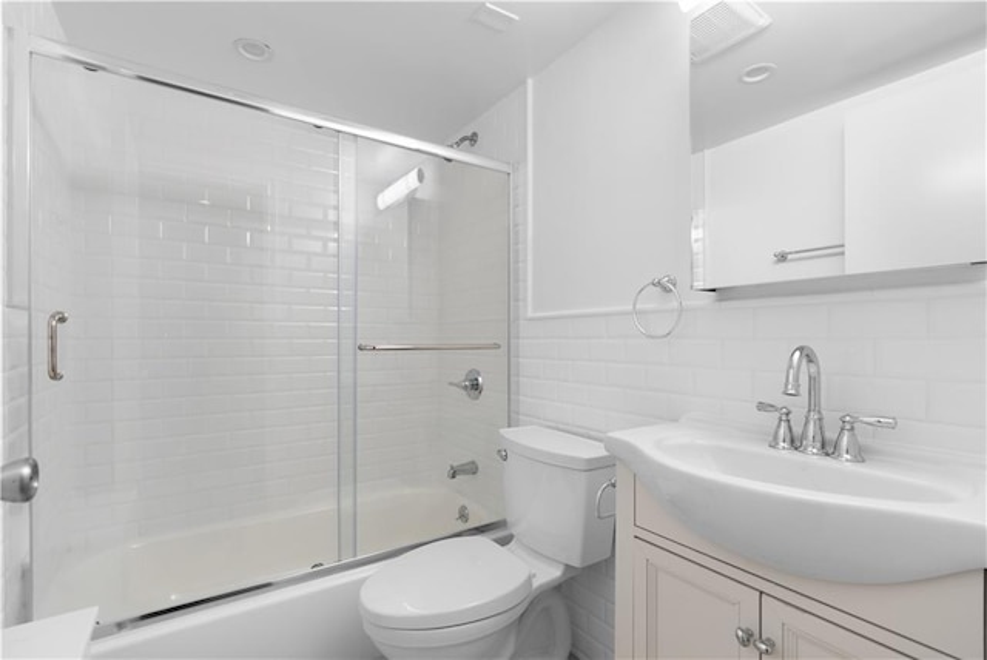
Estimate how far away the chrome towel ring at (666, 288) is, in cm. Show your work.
Endpoints: (657, 276), (657, 340)
True size ≈ 19.1 cm
Size in pixels = 340 − 276 = 64 px
Focal length ≈ 490 px
Distance = focal length × true size ÷ size in pixels = 490 × 19.1 ÷ 64 = 146.2 cm
